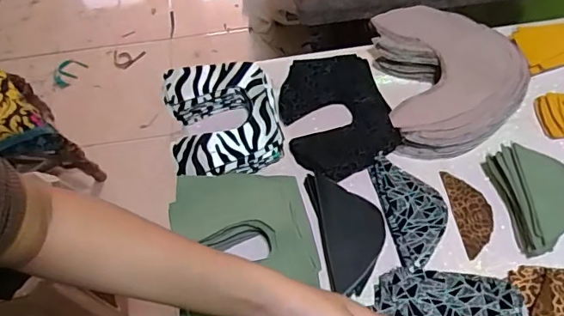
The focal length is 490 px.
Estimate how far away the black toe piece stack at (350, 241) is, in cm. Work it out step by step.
Edges: (316, 173), (347, 296)
Physical size ≈ 14.4 cm
Apparent size = √((347 − 316)² + (296 − 173)²) = 127 px
Depth = focal length × physical size ÷ apparent size = 490 × 14.4 ÷ 127 = 55.6 cm
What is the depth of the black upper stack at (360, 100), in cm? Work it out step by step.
Edges: (295, 60), (351, 175)
Physical size ≈ 16.6 cm
Apparent size = √((351 − 295)² + (175 − 60)²) = 128 px
Depth = focal length × physical size ÷ apparent size = 490 × 16.6 ÷ 128 = 63.5 cm
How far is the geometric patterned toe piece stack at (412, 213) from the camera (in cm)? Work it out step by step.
Edges: (381, 156), (421, 268)
Physical size ≈ 14.0 cm
Apparent size = √((421 − 381)² + (268 − 156)²) = 119 px
Depth = focal length × physical size ÷ apparent size = 490 × 14.0 ÷ 119 = 57.6 cm
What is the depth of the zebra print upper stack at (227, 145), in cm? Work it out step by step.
Edges: (165, 105), (275, 105)
Physical size ≈ 14.2 cm
Apparent size = 275 − 165 = 110 px
Depth = focal length × physical size ÷ apparent size = 490 × 14.2 ÷ 110 = 63.3 cm
